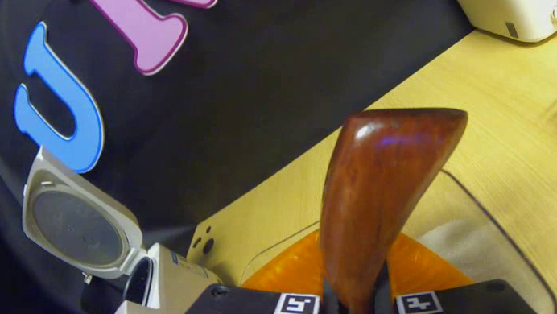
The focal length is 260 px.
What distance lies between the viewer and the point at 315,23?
1.130 ft

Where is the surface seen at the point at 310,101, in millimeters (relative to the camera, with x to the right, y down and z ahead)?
(56, -113, 453)

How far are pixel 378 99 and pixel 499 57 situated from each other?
0.249m

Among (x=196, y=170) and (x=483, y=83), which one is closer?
(x=483, y=83)

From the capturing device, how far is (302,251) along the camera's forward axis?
0.394 feet

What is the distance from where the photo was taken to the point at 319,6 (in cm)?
32.3

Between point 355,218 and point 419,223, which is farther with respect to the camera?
point 419,223

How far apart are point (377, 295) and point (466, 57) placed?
0.460m

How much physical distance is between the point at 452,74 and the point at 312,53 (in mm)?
246

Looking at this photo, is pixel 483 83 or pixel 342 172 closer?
pixel 342 172

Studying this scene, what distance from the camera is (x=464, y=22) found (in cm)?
33.9

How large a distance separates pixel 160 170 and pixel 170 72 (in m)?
0.262

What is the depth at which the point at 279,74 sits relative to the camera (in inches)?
16.03

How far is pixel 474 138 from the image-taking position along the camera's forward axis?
0.242 metres

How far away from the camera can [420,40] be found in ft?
1.219

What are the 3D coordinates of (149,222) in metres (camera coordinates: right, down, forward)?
(-0.346, 0.202, 0.596)

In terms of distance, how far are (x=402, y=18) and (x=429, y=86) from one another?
0.480 feet

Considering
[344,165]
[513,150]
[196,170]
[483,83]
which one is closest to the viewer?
[344,165]

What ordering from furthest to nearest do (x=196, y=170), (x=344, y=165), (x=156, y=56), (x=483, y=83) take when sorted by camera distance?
(x=196, y=170)
(x=156, y=56)
(x=483, y=83)
(x=344, y=165)

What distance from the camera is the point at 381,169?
2.49 inches

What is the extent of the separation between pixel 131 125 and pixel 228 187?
28.0cm

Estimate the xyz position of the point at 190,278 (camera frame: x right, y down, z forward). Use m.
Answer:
(-0.137, 0.198, 0.317)

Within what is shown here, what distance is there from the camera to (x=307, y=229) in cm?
39.1
